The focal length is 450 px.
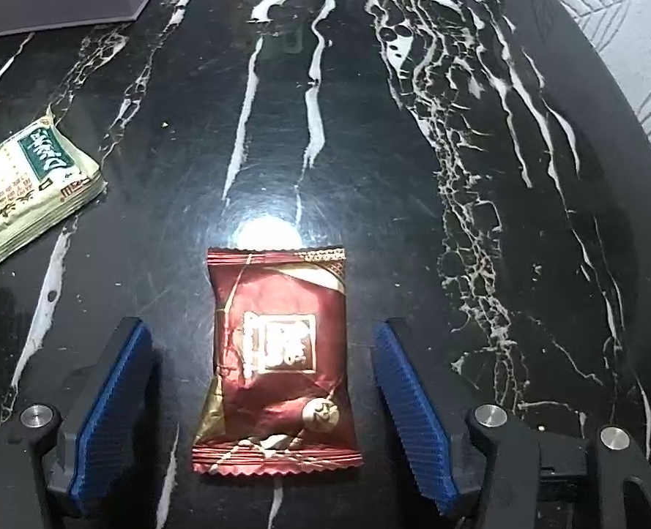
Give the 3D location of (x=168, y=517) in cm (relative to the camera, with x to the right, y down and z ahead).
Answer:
(-3.8, 6.9, 10.1)

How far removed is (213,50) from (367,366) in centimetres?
16.1

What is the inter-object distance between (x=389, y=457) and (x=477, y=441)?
0.138 feet

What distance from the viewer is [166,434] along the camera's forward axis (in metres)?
0.112

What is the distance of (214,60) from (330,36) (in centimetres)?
6.0

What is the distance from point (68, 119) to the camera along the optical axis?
16.8 centimetres

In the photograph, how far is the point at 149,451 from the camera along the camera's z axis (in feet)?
0.358

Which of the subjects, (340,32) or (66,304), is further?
(340,32)

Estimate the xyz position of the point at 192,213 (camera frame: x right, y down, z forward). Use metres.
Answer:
(-0.045, -0.017, 0.148)

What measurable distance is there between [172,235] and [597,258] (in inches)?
6.10

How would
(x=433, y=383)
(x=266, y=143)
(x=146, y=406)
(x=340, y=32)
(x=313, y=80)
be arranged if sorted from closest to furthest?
(x=433, y=383)
(x=146, y=406)
(x=266, y=143)
(x=313, y=80)
(x=340, y=32)

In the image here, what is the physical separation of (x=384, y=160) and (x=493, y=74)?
0.293 feet

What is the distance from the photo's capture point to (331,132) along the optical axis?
17.0cm

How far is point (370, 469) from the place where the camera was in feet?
0.368

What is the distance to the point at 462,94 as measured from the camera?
0.616 feet

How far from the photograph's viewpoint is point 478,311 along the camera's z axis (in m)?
0.137

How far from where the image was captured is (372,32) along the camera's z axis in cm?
20.9

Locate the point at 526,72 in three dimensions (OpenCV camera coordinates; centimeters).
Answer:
(10.8, -9.5, 20.3)

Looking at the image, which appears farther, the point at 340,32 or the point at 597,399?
the point at 340,32

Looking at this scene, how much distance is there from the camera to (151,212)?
147 mm

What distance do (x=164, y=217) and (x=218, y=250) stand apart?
0.028 meters

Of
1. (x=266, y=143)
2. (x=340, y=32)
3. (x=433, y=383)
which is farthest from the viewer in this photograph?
(x=340, y=32)

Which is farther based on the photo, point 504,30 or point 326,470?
point 504,30
